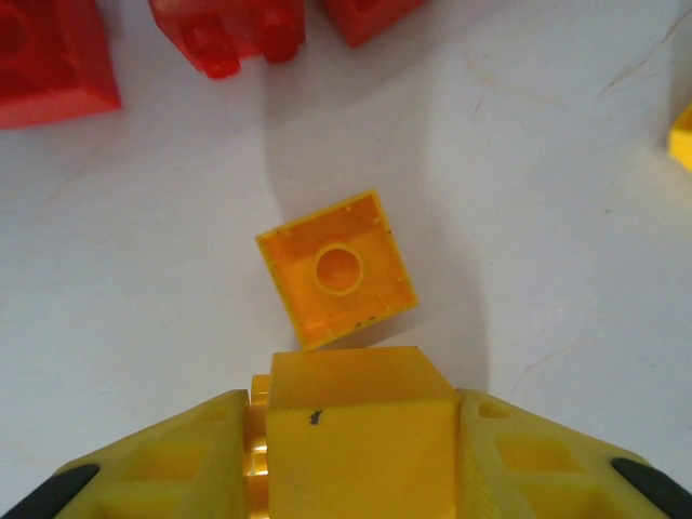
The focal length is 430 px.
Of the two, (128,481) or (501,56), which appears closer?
(128,481)

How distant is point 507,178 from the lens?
0.13m

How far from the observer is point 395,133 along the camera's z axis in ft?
0.41

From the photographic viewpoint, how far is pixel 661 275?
0.14 m

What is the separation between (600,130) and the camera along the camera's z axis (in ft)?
0.42

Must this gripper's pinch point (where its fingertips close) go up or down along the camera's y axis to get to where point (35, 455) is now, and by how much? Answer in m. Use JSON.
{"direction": "down", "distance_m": 0.025}

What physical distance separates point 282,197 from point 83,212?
57 mm

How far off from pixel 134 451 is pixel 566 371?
12.6cm

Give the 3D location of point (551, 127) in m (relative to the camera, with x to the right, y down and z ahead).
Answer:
(0.061, -0.039, 0.126)

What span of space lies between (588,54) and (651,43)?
19 mm

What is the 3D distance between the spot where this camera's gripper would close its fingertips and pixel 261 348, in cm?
4.5

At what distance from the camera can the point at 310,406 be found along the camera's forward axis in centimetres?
7.8

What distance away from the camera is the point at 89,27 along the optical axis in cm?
10.4

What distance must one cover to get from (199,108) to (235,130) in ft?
0.04

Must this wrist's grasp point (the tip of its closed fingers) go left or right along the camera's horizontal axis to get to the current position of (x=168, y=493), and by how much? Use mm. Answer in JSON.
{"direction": "left", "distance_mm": 26}

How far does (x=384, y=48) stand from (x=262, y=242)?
66 mm

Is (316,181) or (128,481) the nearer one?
(128,481)

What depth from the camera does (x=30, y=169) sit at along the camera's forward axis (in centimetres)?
11.8

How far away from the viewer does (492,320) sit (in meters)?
0.13

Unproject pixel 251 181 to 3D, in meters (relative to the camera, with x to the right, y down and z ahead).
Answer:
(-0.027, -0.022, 0.122)

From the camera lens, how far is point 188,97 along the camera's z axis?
0.388 feet

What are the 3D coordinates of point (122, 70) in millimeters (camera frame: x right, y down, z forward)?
(-62, -52, 116)

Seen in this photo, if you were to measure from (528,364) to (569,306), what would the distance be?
2.3 cm

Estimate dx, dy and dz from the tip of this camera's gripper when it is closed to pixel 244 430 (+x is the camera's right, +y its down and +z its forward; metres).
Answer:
(-0.020, -0.004, -0.016)

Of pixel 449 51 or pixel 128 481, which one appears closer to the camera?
pixel 128 481
